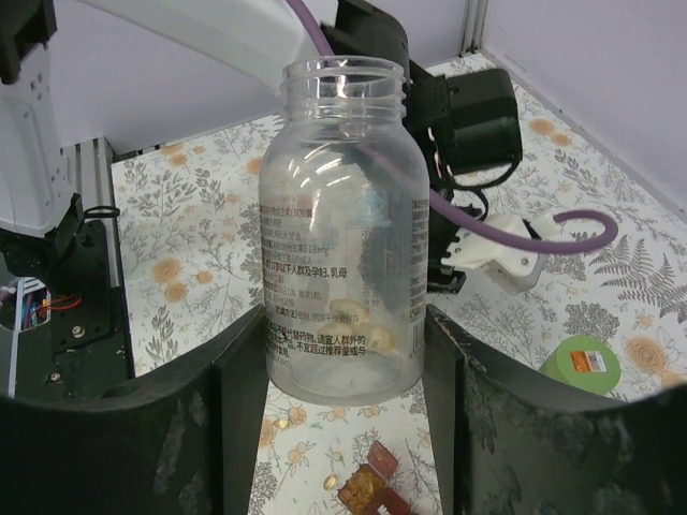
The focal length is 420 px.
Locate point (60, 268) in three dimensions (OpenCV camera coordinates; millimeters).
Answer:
(-334, 8, 485)

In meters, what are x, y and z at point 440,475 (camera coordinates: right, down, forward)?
(0.025, 0.058, 0.113)

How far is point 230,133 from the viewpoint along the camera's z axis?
71.4 centimetres

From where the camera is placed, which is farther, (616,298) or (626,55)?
(626,55)

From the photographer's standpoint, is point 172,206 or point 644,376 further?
point 172,206

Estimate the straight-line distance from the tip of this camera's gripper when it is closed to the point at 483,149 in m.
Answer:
0.210

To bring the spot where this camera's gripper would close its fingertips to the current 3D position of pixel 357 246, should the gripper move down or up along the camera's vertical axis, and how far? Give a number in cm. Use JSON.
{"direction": "up", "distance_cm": 2.3}

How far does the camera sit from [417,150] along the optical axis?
0.120 meters

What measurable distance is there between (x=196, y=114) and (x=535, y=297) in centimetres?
64.5

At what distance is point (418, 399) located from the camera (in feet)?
1.430

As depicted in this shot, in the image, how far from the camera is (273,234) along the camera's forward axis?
0.115 metres

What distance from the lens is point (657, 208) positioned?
56.1cm

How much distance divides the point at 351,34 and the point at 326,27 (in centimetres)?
1.8

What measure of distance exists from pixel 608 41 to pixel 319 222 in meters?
0.683

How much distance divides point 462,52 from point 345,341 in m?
0.918

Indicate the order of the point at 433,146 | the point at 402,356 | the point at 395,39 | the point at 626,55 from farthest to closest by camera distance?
the point at 626,55 > the point at 433,146 > the point at 395,39 > the point at 402,356

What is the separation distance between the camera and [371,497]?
366 mm

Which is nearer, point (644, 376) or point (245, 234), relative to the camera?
point (644, 376)

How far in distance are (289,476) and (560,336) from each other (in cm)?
32.5

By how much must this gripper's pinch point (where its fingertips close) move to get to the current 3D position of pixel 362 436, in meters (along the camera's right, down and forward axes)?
(0.016, 0.154, 0.269)

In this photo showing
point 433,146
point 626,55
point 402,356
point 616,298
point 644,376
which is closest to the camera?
point 402,356

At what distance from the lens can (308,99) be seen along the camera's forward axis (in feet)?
0.362

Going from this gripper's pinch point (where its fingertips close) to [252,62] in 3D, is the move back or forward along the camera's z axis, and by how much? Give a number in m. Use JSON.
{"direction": "forward", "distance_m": 0.110}

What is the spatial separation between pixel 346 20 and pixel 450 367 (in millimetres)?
247

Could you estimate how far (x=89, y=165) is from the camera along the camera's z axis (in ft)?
2.250

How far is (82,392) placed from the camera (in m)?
0.458

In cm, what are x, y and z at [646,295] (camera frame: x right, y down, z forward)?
(35.0, 3.9, 48.7)
